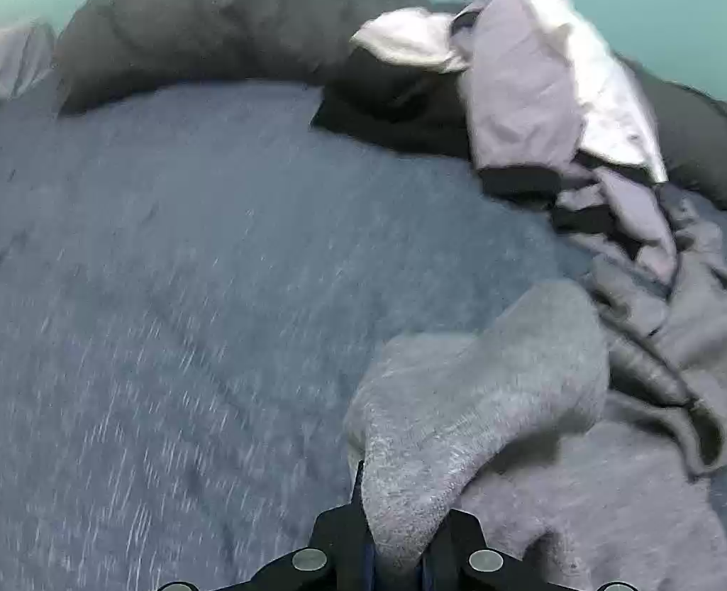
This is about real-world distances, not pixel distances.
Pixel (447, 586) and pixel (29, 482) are 272 millimetres apart.
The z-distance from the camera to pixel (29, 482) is 198 millimetres.
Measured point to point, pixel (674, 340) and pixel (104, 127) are 738 millimetres apart.
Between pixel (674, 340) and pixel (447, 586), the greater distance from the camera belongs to pixel (674, 340).
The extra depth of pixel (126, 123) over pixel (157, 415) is 285 millimetres.
